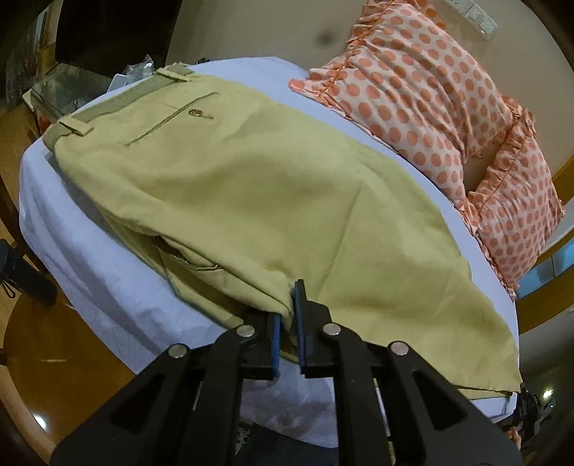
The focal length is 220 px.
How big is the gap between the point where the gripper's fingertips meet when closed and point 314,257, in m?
0.03

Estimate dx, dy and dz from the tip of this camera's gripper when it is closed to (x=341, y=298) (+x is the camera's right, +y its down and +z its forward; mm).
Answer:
(36, 7, 6)

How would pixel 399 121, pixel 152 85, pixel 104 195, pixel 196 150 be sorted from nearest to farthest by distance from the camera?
pixel 104 195 < pixel 196 150 < pixel 152 85 < pixel 399 121

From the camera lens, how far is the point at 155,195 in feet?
0.36

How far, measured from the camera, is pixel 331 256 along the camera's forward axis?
145 mm

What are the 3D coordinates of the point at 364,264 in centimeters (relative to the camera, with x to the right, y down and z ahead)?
(5.6, 2.1, 15.1)

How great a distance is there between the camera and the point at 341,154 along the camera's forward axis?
0.22 meters

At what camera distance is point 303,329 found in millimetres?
81

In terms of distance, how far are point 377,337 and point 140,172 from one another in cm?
19.0

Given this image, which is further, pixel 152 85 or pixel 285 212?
pixel 152 85

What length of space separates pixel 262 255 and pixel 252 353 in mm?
63

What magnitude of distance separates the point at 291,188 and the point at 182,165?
0.245ft

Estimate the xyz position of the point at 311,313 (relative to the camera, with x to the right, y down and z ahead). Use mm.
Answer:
(11, 34, 90)

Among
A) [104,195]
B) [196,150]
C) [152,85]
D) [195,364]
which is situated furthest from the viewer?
[152,85]

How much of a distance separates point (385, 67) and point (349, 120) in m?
0.16

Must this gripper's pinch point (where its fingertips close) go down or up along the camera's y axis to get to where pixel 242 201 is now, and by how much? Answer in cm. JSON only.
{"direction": "up", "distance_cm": 5.5}

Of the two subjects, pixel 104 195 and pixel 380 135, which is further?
pixel 380 135

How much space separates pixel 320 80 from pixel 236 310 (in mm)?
457

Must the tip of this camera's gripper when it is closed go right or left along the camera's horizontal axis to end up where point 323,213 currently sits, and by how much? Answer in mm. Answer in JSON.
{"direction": "right", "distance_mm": 26}

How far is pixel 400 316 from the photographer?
0.495 feet

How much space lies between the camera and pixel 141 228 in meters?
0.09

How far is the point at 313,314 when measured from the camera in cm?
9.0

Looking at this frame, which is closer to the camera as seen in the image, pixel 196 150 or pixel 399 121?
pixel 196 150

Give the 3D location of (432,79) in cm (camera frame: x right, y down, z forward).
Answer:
(31.4, -33.4, 30.7)

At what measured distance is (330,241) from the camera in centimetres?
14.9

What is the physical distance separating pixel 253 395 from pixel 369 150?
0.29m

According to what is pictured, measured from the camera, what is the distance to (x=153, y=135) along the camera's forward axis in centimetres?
12.9
